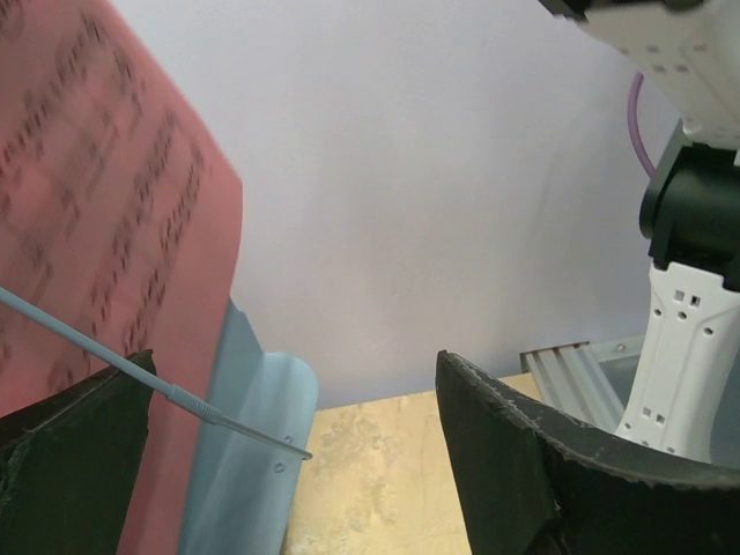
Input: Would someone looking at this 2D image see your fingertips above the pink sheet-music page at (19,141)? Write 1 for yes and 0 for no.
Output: 0
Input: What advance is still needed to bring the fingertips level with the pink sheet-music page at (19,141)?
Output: 0.042 m
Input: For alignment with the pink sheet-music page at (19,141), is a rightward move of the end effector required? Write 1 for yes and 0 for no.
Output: 0
